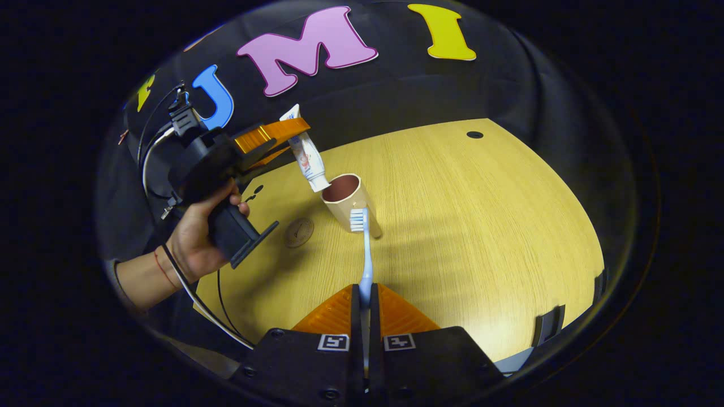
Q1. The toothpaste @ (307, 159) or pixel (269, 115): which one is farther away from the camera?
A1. pixel (269, 115)

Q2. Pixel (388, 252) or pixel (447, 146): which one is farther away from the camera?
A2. pixel (447, 146)

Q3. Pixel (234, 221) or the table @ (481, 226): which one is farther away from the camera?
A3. table @ (481, 226)

